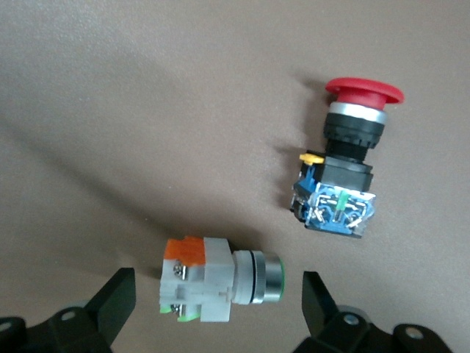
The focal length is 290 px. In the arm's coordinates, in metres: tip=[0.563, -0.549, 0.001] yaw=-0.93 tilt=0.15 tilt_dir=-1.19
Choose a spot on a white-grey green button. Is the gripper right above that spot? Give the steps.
White-grey green button: at (217, 281)
Going straight down, the gripper lands at: (219, 287)
Error right in the image ~ -0.003 m
Error up in the image ~ 0.019 m
Image right, in the arm's axes = (cos(yaw), sin(yaw)) = (cos(-0.93), sin(-0.93)) = (0.598, -0.802)
Image up, in the arm's axes = (-sin(yaw), cos(yaw)) = (0.802, 0.598)
Move = error right * image right + error up * image up = -0.003 * (0.598, -0.802) + 0.019 * (0.802, 0.598) = (0.013, 0.014) m
Target = tip + move = (0.563, -0.549) + (0.013, 0.014) = (0.576, -0.535) m
Distance to move = sqrt(0.013**2 + 0.014**2) = 0.019 m
Lined up (within 0.02 m)? 0.019 < 0.02, so yes
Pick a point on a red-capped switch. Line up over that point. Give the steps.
Red-capped switch: at (345, 173)
Going straight down, the gripper lands at: (219, 287)
Error right in the image ~ 0.062 m
Error up in the image ~ 0.066 m
Image right, in the arm's axes = (cos(yaw), sin(yaw)) = (cos(-0.93), sin(-0.93)) = (0.598, -0.802)
Image up, in the arm's axes = (-sin(yaw), cos(yaw)) = (0.802, 0.598)
Move = error right * image right + error up * image up = 0.062 * (0.598, -0.802) + 0.066 * (0.802, 0.598) = (0.090, -0.010) m
Target = tip + move = (0.563, -0.549) + (0.090, -0.010) = (0.653, -0.559) m
Distance to move = sqrt(0.090**2 + (-0.010)**2) = 0.091 m
Lined up already (within 0.02 m)? 0.091 >= 0.02, so no
